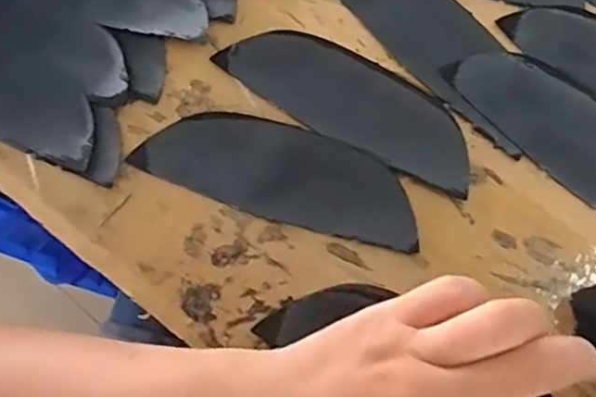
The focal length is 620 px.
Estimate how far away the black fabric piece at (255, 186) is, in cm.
30.9
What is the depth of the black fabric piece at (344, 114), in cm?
31.7
